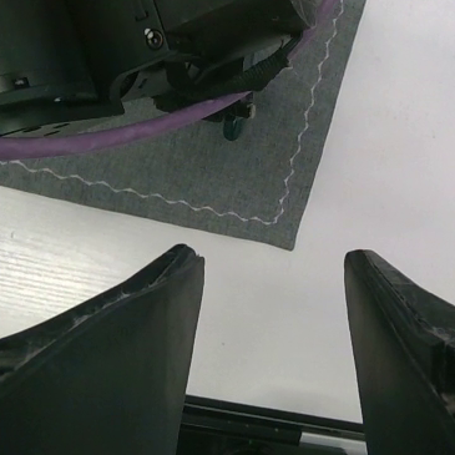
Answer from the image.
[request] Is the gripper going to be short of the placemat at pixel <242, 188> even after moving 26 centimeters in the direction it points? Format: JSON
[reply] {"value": false}
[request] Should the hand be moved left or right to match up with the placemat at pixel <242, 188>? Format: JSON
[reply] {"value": "left"}
